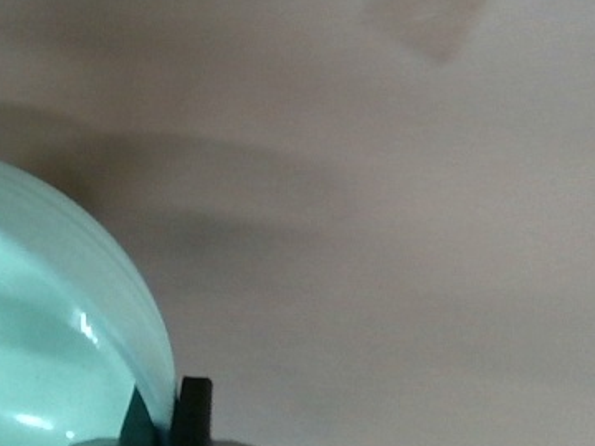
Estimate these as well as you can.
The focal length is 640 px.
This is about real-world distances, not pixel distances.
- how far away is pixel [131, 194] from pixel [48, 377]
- 6.4 cm.
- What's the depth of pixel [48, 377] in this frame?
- 19.7 cm.
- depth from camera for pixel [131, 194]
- 20.2 cm.
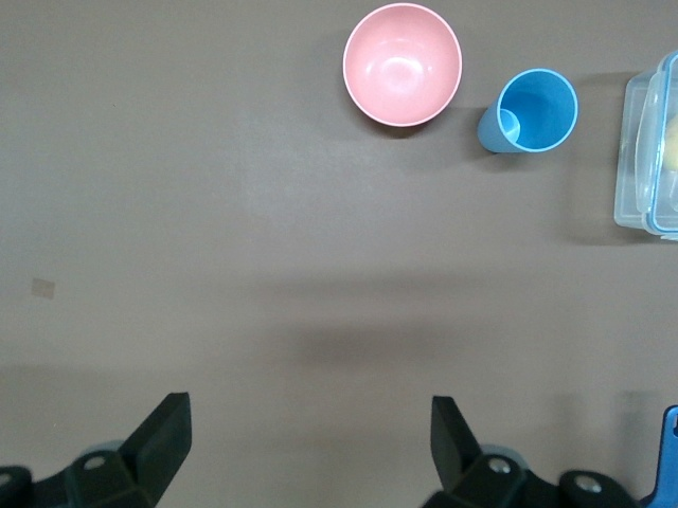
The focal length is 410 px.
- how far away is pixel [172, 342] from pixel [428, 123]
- 44.6 cm.
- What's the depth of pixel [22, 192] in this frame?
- 53.1 cm.
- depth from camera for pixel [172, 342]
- 55.3 cm.
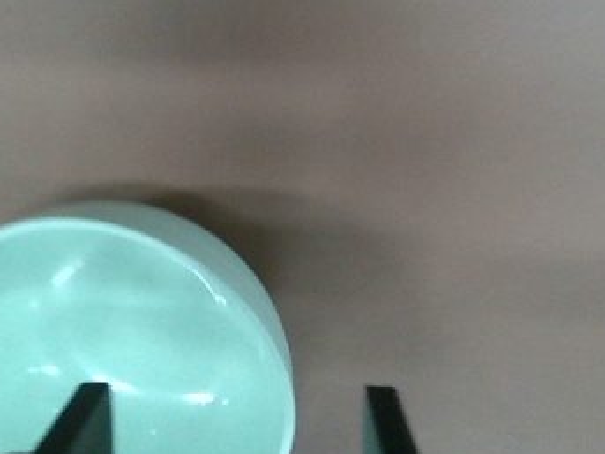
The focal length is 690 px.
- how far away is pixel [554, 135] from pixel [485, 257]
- 5.0 cm.
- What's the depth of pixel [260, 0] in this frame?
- 21.8 cm.
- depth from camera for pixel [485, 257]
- 24.9 cm.
